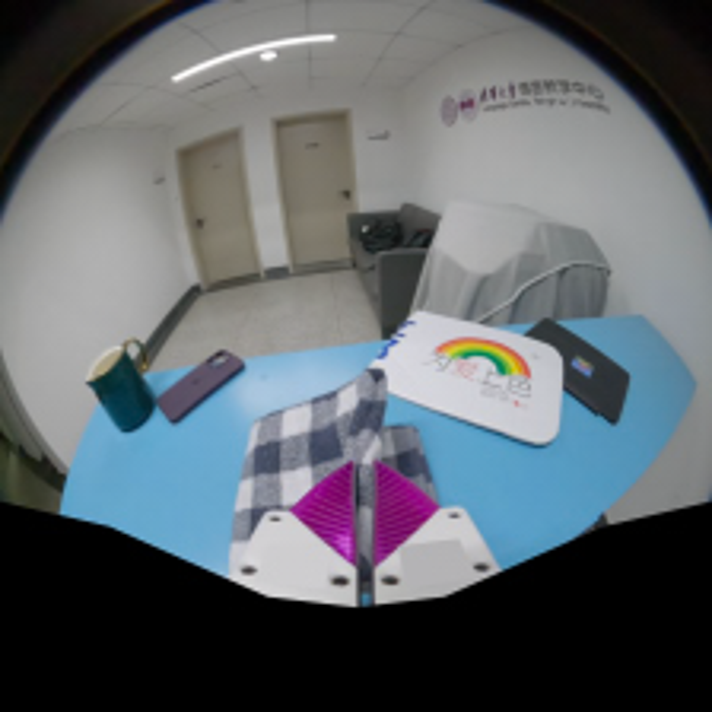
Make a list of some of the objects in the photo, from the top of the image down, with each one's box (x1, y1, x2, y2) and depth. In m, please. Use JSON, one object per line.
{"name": "beige door", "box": [277, 114, 356, 267], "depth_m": 2.854}
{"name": "beige door", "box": [181, 134, 261, 286], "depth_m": 2.968}
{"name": "gray sofa", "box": [346, 203, 439, 337], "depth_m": 1.666}
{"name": "gray fabric cover", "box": [410, 203, 610, 324], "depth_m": 0.715}
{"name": "black bag", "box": [362, 222, 400, 254], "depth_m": 2.488}
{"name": "black bag", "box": [404, 229, 435, 248], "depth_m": 2.013}
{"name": "purple smartphone", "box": [156, 350, 245, 423], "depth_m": 0.436}

